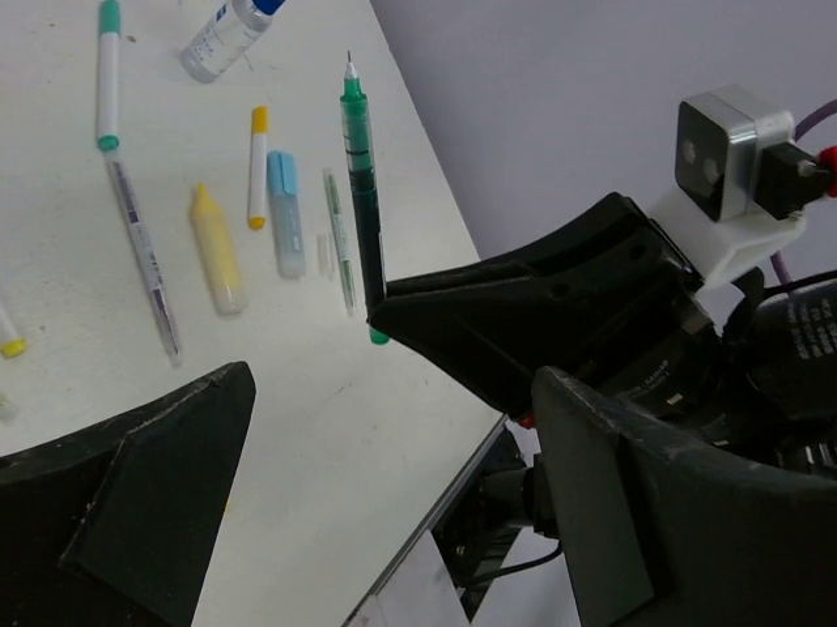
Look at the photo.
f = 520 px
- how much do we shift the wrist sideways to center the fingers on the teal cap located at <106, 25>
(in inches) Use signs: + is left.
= 8.6
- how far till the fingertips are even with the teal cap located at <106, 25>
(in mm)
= 316
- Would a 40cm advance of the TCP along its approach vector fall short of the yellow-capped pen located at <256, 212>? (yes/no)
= no
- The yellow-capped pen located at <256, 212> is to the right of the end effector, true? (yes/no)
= no
